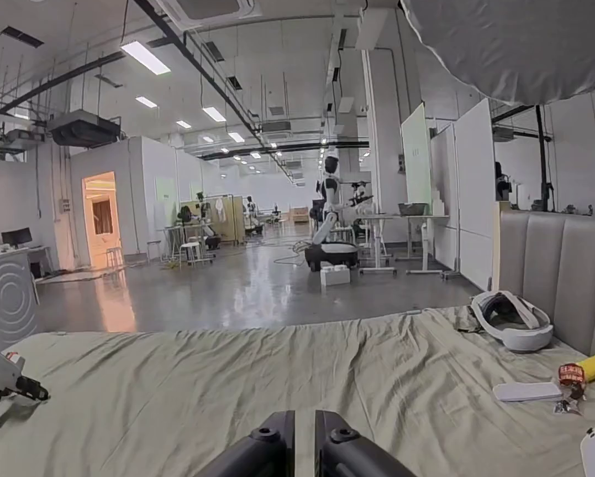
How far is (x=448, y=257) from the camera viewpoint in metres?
3.621

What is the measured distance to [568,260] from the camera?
2.056 ft

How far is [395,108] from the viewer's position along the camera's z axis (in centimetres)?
565.8

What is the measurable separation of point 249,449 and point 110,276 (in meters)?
6.313

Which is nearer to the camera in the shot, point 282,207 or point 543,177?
point 543,177

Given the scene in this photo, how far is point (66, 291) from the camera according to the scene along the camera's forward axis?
438.2cm

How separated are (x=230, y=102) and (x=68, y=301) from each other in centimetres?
553.0

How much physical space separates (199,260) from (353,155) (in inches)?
160.10

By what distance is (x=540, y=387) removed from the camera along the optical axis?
1.530 feet

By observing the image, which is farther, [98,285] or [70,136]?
[70,136]

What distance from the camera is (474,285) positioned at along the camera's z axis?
2991mm

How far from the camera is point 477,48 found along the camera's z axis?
89.2 cm

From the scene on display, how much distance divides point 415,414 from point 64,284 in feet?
21.572

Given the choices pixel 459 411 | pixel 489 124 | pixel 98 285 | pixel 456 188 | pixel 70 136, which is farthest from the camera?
pixel 70 136

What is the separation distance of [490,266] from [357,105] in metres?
5.644

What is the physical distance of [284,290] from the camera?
138.01 inches

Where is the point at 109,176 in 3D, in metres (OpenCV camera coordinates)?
(-4.500, -1.634, 6.705)

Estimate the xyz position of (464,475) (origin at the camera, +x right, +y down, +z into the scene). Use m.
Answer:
(0.243, 0.329, 0.318)

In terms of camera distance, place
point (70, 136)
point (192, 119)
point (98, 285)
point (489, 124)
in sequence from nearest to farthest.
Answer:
point (489, 124), point (98, 285), point (70, 136), point (192, 119)

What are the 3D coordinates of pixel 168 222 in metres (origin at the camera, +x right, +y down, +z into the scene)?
(-3.075, -0.439, 7.137)

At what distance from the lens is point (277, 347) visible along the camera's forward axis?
84.1 centimetres

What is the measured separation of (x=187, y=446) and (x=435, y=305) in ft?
8.273

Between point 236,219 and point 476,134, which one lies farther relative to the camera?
point 236,219
